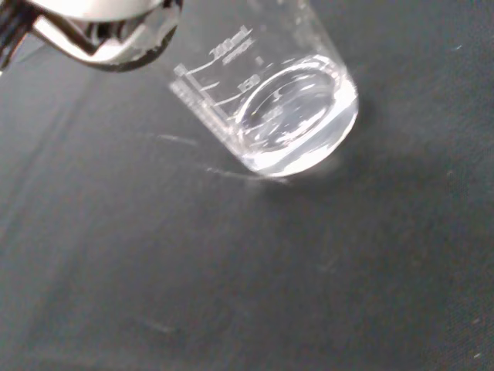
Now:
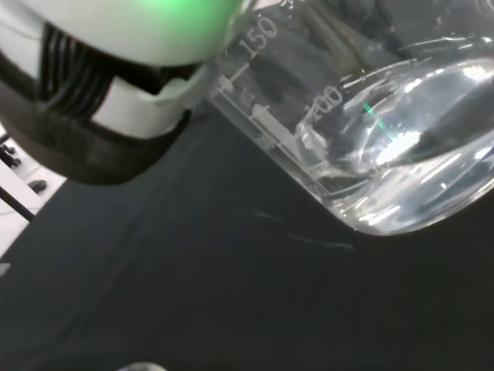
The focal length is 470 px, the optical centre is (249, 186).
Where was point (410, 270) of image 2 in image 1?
[359, 209]
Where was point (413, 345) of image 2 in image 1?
[359, 346]
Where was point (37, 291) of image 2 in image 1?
out of view
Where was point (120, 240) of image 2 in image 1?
[8, 186]
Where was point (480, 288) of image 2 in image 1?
[474, 238]
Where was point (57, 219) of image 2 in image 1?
out of view
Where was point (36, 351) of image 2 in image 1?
out of view
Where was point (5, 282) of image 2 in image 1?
out of view
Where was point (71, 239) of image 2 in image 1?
out of view
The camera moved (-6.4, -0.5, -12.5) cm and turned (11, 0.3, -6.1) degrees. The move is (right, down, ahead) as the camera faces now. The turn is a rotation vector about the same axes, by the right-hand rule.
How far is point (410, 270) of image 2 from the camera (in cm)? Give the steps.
Match in image 1: (359, 209)
Lens distortion: small
Corrected for the turn = (359, 209) rotated by (-11, -0.3, 6.1) degrees = (352, 313)
Disparity in x = 352 - 410 = -58 px
Pixels from centre = 352 - 249 = 103 px
Depth = (focal length × move right - pixels from centre × move ahead) / disparity = (470 × (-6.4) - 103 × (-12.5)) / (-58) = (-3008 - (-1287.5)) / (-58) = -1720.5 / (-58) = 29.7 cm
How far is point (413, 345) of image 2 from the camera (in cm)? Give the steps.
Match in image 1: (359, 346)
Lens distortion: small
Corrected for the turn = (359, 346) rotated by (-11, -0.3, 6.1) degrees = (342, 467)
Disparity in y = 467 - 345 = 122 px
Pixels from centre = 467 - 186 = 281 px
Depth = (focal length × move down - pixels from centre × move ahead) / disparity = (470 × (-0.5) - 281 × (-12.5)) / 122 = (-235 - (-3512.5)) / 122 = 3277.5 / 122 = 26.9 cm
